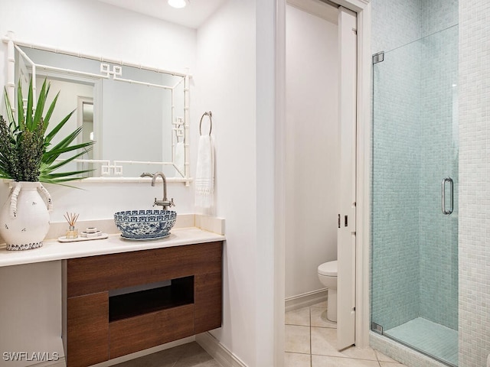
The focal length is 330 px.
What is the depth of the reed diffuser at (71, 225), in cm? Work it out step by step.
Endpoints: (71, 212), (70, 238)
True size ≈ 15.4 cm
Size in the image = √((71 - 70)² + (238 - 212)²) = 26 px
Depth = focal length · true size / size in the image = 330 · 15.4 / 26 = 195.5 cm
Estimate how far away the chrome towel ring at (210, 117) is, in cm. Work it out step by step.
Endpoints: (209, 110), (209, 135)
True size ≈ 16.8 cm
Size in the image = 135 - 110 = 25 px
Depth = focal length · true size / size in the image = 330 · 16.8 / 25 = 221.8 cm
